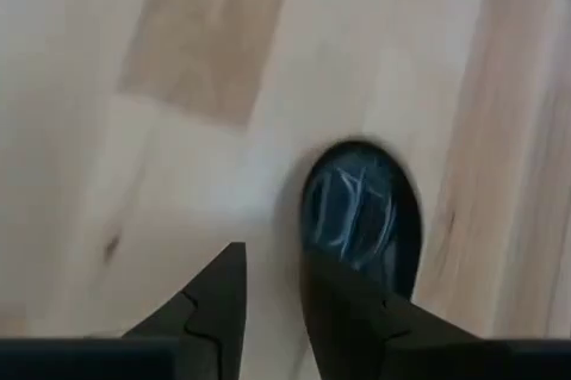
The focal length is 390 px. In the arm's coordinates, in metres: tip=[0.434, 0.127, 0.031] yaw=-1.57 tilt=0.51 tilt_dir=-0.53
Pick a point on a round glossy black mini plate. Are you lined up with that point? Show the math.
Round glossy black mini plate: pixel (361, 216)
Spot straight below the gripper: (240, 250)
Offset right in the image ≈ 0.041 m
Offset up in the image ≈ 0.012 m
Image right, in the arm's axes = (cos(yaw), sin(yaw)) = (cos(-1.57), sin(-1.57)) = (0.001, -1.000)
Image up, in the arm's axes = (-sin(yaw), cos(yaw)) = (1.000, 0.001)
Move = offset right × image right + offset up × image up = 0.041 × (0.001, -1.000) + 0.012 × (1.000, 0.001) = (0.012, -0.041) m
Goal = tip + move = (0.434, 0.127) + (0.012, -0.041) = (0.446, 0.086) m
Length of the move = √(0.012² + (-0.041)²) = 0.043 m
Lined up (within 0.02 m)? 0.043 ≥ 0.02, so no
